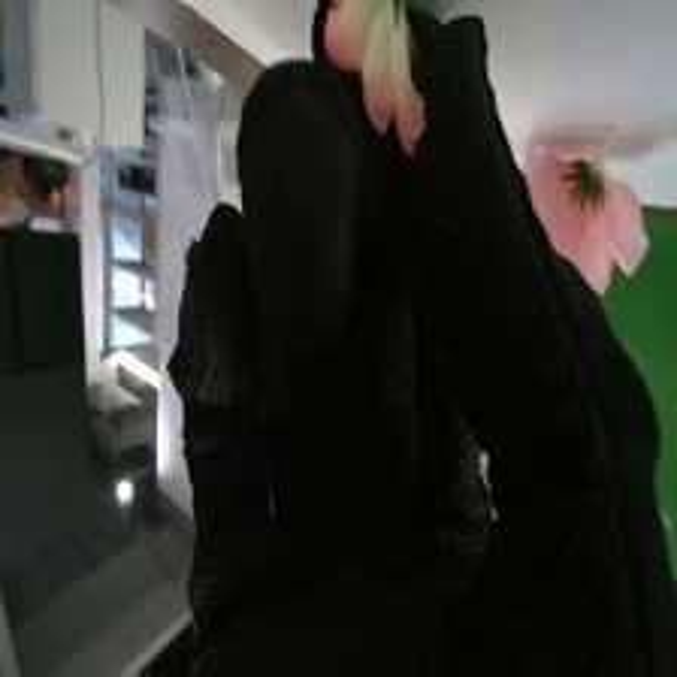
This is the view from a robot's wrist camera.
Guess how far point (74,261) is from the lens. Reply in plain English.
From the viewpoint of this photo, point (74,261) is 72.6 centimeters away.
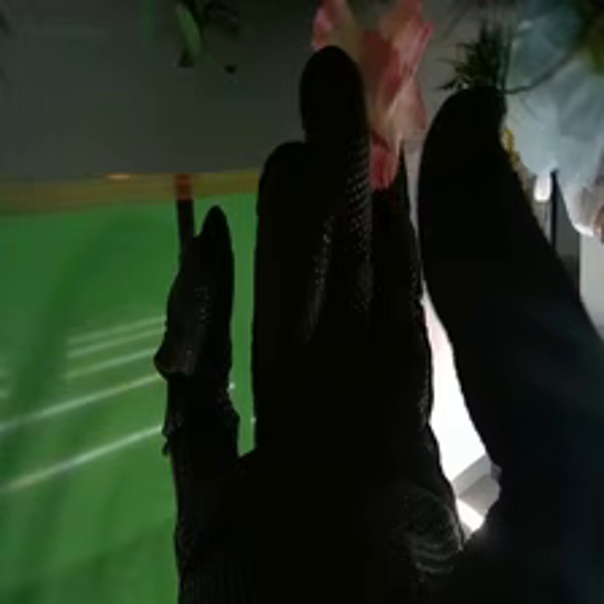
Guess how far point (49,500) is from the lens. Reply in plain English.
From the viewpoint of this photo, point (49,500) is 105.7 centimeters away.
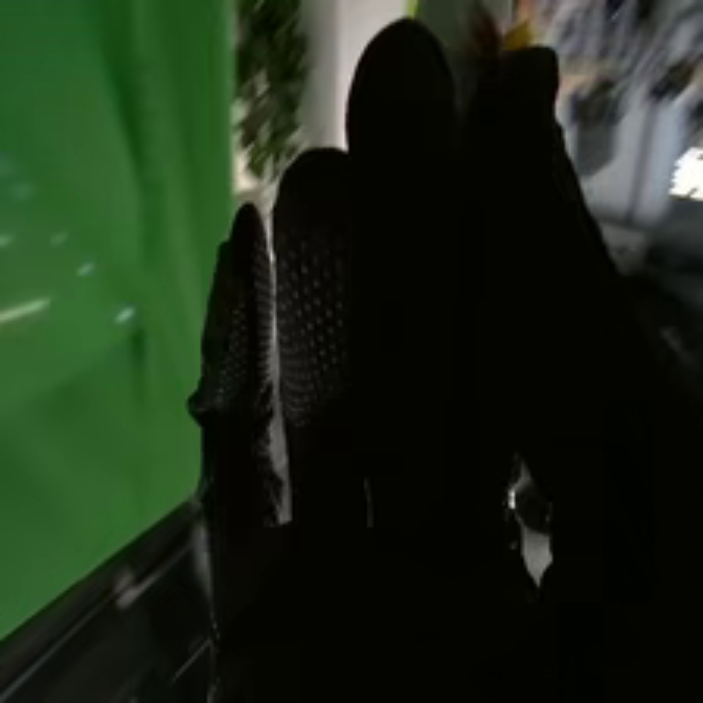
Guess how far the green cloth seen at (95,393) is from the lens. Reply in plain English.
From the viewpoint of this photo, the green cloth seen at (95,393) is 111.0 centimeters away.
